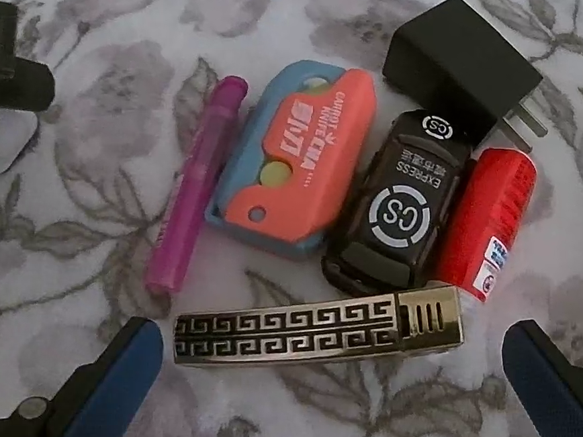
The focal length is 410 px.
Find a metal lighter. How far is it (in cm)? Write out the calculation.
Location: (314, 334)
Endpoints: (314, 303), (320, 361)
Span in the image = √((320 − 314)² + (361 − 303)²) = 58 px
Actual span ≈ 1.5 cm
Depth = focal length × actual span / span in the image = 410 × 1.5 / 58 = 10.6 cm
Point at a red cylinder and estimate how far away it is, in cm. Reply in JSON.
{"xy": [490, 223], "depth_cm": 12.1}
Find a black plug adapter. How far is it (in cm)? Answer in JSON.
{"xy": [463, 69], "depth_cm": 13.9}
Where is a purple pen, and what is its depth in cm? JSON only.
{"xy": [196, 189], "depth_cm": 13.0}
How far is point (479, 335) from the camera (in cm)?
12.7
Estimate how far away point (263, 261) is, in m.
0.136
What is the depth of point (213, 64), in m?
0.169
